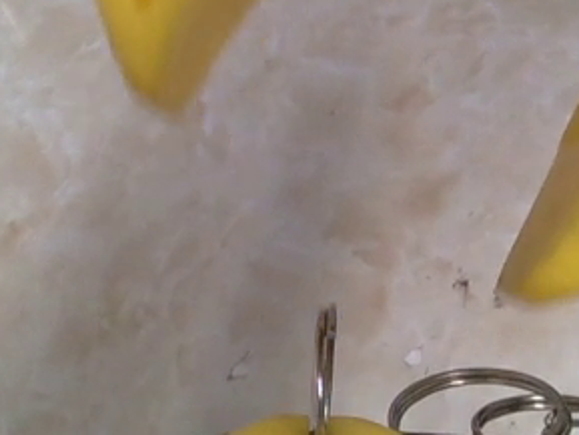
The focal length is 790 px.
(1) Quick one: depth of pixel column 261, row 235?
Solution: 379 mm
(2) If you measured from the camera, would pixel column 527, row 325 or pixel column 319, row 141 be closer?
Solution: pixel column 527, row 325
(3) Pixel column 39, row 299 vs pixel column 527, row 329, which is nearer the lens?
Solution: pixel column 527, row 329
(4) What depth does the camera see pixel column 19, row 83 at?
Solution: 490 mm
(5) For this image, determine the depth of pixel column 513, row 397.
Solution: 296 mm
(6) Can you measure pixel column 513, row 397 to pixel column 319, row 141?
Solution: 171 mm
